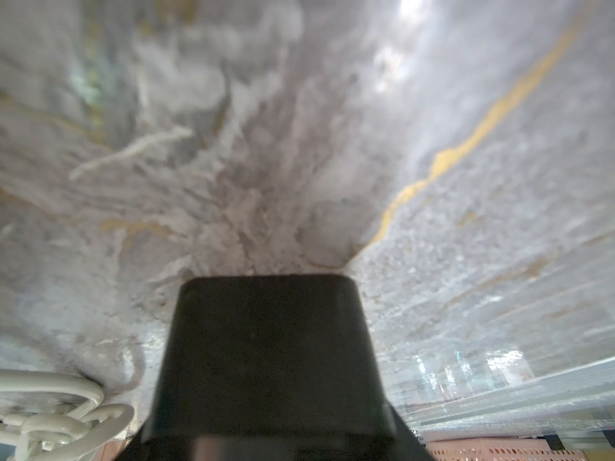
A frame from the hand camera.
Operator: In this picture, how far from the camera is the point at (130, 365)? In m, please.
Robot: 0.112
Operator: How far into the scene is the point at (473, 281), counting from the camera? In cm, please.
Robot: 7.6
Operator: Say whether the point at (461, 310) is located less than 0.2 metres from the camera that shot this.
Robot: Yes
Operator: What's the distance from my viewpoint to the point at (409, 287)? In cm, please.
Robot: 7.6
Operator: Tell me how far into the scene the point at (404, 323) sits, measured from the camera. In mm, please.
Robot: 96
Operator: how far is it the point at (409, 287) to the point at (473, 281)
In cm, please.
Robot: 1.7
